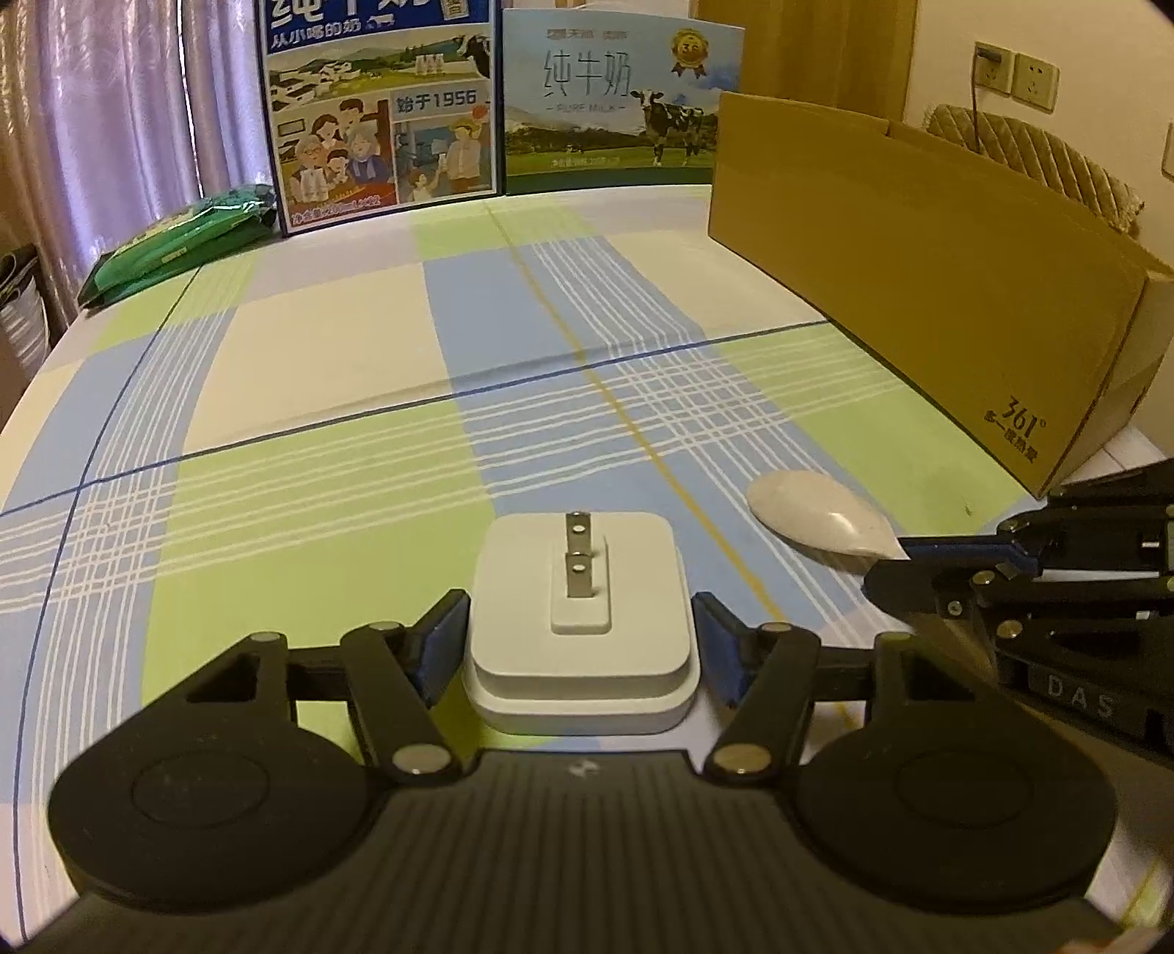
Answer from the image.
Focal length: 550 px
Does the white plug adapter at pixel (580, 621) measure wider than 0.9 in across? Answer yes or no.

Yes

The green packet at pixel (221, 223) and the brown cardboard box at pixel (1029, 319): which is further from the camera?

The more distant is the green packet.

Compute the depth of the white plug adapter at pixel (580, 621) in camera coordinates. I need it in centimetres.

Its depth is about 12.8 cm.

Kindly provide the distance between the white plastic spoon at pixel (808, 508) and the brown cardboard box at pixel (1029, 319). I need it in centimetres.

Around 15.3 cm, point to point.

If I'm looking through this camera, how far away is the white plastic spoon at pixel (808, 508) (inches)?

Somewhere near 7.3 in.

